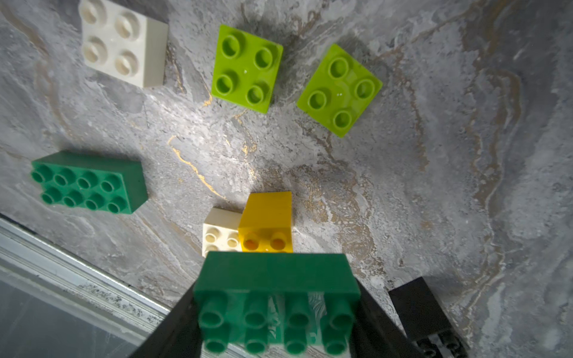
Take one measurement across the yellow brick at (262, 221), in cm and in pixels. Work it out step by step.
Physical span ≈ 3.1 cm
Opposite edges: (239, 222), (291, 221)
Span in the image = √((291 − 239)² + (222 − 221)²) = 52 px
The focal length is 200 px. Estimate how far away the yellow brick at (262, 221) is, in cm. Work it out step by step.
Distance from the camera = focal length × physical span ÷ span in the image = 200 × 3.1 ÷ 52 = 11.9 cm
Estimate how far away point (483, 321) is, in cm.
19.2
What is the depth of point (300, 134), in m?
0.134
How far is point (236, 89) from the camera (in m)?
0.108
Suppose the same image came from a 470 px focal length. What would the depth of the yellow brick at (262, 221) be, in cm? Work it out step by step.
Distance from the camera = focal length × physical span ÷ span in the image = 470 × 3.1 ÷ 52 = 28.0 cm
